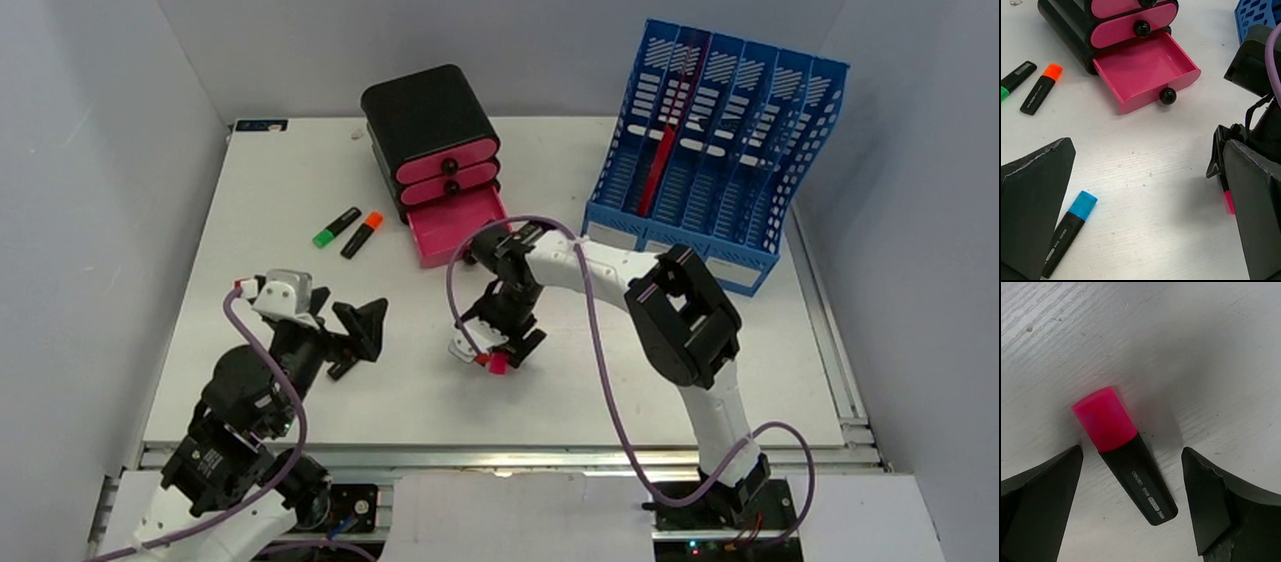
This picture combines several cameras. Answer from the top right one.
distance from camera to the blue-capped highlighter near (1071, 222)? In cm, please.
34.3 centimeters.
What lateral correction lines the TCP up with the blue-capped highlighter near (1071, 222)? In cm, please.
Left: 10.3 centimeters.
